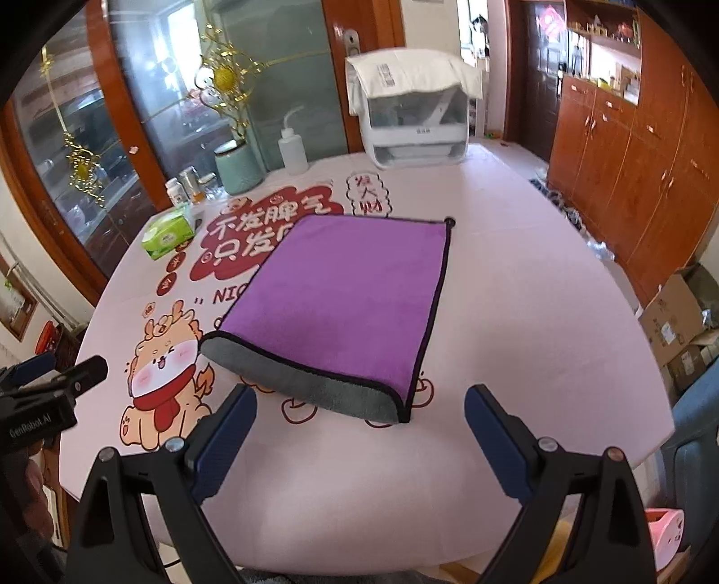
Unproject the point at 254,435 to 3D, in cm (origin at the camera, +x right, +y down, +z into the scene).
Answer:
(-12.4, 14.9, 28.0)

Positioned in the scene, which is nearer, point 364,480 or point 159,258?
point 364,480

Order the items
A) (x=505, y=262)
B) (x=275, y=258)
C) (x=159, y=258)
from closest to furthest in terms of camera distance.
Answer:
(x=505, y=262) < (x=275, y=258) < (x=159, y=258)

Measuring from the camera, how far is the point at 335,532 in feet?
0.685

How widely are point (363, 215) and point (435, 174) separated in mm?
236

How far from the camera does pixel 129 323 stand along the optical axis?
1.389 feet

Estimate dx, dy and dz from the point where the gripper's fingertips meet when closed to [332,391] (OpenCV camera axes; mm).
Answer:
(-31, 54, 162)

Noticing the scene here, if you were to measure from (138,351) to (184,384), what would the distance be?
0.158 m

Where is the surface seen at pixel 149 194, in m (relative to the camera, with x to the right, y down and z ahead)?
(-0.715, -0.387, 0.667)

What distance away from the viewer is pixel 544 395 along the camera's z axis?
26.0cm

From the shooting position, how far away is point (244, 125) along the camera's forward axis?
60.9 centimetres

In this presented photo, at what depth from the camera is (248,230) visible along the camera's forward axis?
53.0 centimetres

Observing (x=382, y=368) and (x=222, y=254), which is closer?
(x=382, y=368)

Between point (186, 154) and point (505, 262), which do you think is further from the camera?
point (186, 154)

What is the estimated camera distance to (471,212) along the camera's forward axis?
1.551ft

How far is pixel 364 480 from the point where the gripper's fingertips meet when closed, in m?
0.178

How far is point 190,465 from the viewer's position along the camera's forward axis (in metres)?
0.062

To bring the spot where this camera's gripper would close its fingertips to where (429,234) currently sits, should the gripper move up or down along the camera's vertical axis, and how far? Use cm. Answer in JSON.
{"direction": "up", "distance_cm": 16.1}

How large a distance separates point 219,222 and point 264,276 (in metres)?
0.282

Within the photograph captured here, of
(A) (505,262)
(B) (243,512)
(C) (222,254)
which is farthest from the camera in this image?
(C) (222,254)

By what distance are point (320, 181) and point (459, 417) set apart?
0.590 meters

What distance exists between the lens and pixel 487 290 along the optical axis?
36.2cm

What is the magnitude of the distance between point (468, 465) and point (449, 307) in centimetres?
20.2

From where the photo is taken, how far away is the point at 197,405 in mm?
308

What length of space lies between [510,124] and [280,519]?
3646 mm

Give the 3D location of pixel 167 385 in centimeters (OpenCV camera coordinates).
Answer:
(-29.3, 11.6, 33.0)

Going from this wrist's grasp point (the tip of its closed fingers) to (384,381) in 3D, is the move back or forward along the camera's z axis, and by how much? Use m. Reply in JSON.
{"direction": "forward", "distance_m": 0.172}
